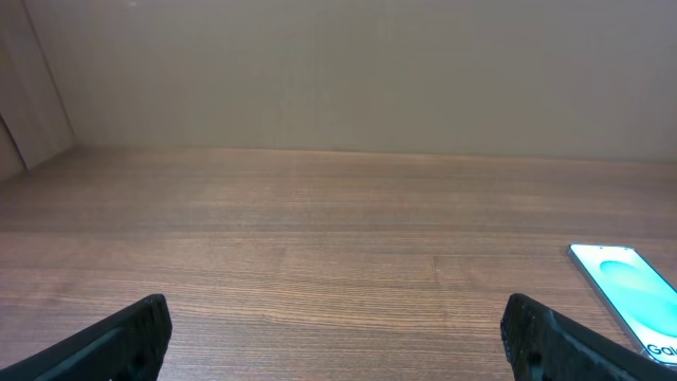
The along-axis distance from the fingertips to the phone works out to 0.176 metres.
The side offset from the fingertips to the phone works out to 0.284 metres right.
